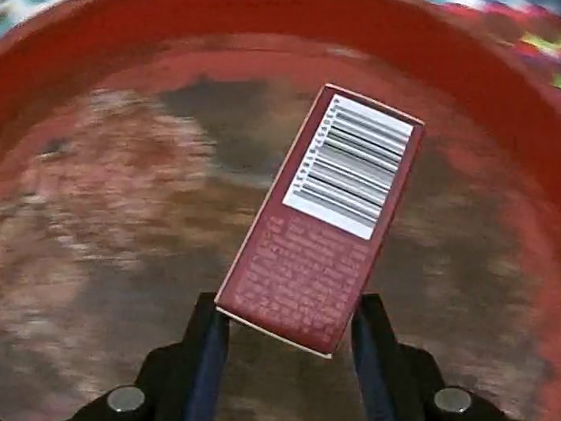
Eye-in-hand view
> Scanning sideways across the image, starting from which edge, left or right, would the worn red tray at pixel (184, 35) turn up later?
right
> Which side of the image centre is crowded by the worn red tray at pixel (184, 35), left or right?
left
